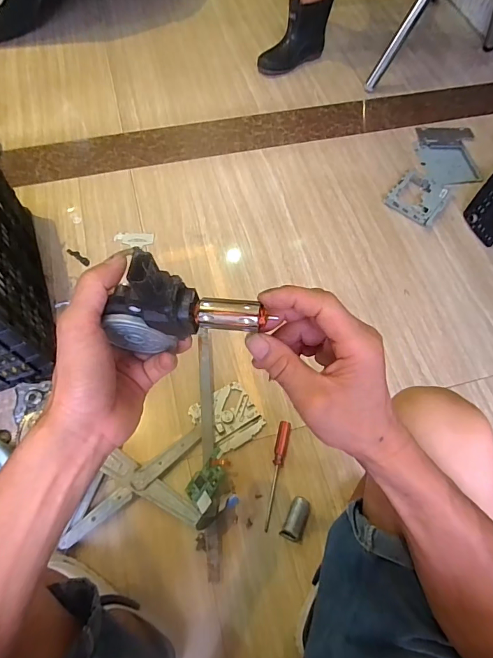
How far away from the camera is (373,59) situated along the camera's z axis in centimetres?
130.1

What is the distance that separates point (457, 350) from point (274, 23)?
1.296 metres

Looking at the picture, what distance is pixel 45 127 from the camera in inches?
44.52

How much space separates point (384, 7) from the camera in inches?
59.20

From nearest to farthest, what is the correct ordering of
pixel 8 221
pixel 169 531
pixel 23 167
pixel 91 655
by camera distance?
pixel 91 655 < pixel 169 531 < pixel 8 221 < pixel 23 167

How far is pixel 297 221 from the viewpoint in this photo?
39.61 inches

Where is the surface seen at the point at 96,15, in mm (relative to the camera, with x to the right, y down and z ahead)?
(-538, -1123, 1396)

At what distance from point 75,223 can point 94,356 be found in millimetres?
845

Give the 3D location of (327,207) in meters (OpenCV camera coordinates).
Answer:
(0.216, -0.323, 1.035)

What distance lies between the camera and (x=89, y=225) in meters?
0.982

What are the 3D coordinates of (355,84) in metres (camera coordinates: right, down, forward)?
(0.346, -0.773, 1.236)

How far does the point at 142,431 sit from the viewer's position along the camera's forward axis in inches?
30.80

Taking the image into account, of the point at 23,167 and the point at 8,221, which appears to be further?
the point at 23,167

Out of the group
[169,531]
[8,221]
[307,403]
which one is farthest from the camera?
[8,221]

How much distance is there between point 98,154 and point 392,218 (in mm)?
824

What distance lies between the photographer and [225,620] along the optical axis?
64.3 cm

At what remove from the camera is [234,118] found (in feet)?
3.833

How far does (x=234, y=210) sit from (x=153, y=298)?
82.7cm

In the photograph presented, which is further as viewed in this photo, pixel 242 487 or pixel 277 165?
pixel 277 165

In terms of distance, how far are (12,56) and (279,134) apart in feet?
3.024

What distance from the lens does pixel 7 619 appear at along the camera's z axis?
9.51 inches

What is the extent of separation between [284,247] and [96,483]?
2.171 feet

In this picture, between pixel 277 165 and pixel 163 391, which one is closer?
pixel 163 391
